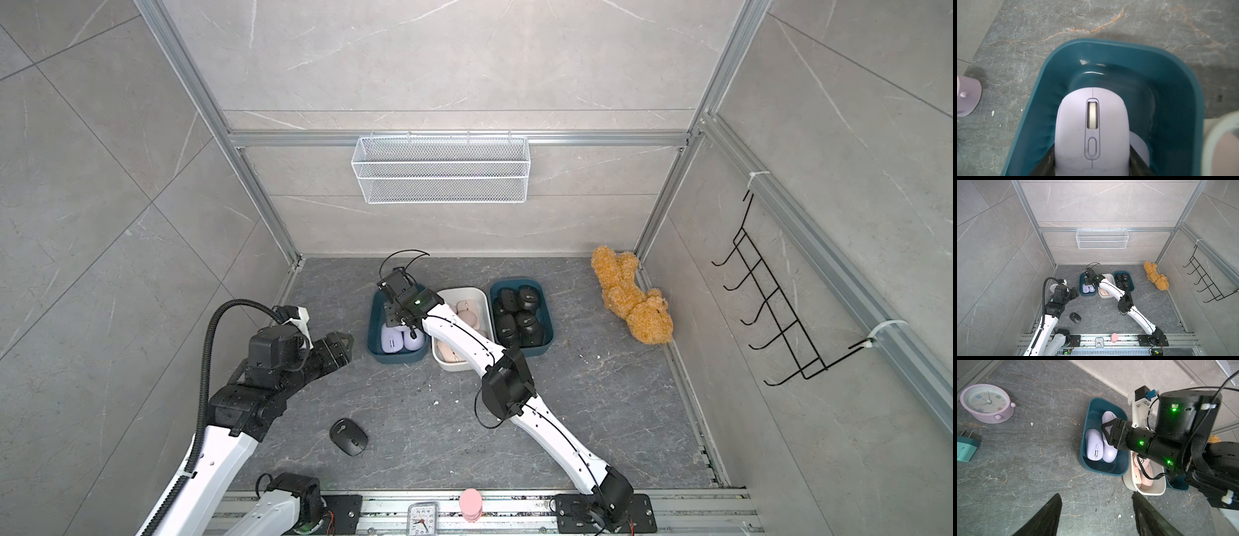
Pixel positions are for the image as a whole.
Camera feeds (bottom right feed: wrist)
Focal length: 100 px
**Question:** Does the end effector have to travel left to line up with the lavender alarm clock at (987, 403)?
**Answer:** Yes

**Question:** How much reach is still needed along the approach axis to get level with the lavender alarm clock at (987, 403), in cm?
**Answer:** 19.8

